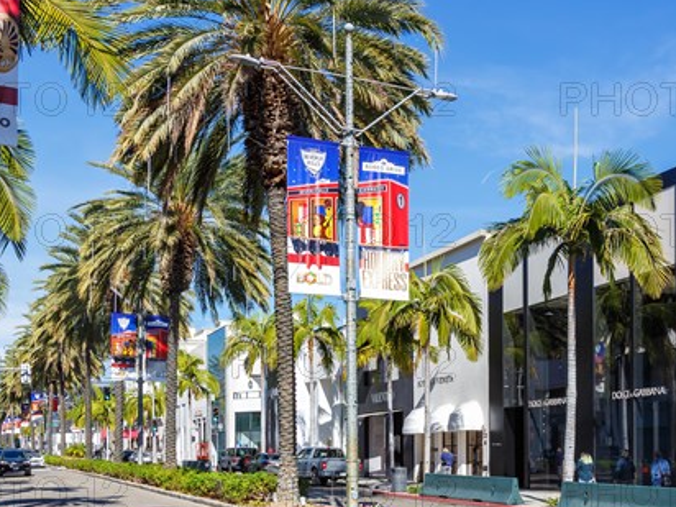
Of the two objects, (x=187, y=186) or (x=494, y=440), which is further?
(x=494, y=440)

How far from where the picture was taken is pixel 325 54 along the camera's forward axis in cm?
2939

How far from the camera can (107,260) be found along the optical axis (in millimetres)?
44083

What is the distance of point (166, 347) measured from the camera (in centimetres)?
4265

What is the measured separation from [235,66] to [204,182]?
4.96 metres

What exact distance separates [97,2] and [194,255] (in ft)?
79.6

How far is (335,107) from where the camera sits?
29322mm

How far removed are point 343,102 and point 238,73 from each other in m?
3.25

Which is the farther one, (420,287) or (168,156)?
(420,287)

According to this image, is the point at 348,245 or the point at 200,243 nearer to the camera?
the point at 348,245

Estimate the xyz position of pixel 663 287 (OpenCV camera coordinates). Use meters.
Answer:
(10.46, 1.10, 35.49)

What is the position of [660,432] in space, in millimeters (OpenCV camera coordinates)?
(10497, 5824, 35895)

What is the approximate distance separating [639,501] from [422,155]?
10818 mm

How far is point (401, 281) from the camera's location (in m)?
23.9

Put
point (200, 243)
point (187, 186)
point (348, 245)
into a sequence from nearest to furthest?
point (348, 245)
point (187, 186)
point (200, 243)

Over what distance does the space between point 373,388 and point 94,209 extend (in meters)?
23.2

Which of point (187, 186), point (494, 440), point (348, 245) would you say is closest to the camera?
point (348, 245)

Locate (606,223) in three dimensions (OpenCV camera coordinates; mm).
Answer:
(7974, -881, 32958)

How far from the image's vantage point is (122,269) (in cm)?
4234

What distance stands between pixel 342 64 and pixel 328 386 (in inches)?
1923

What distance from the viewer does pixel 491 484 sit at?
36.7 meters

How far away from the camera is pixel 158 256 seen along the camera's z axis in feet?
145

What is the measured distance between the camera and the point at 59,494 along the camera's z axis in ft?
135
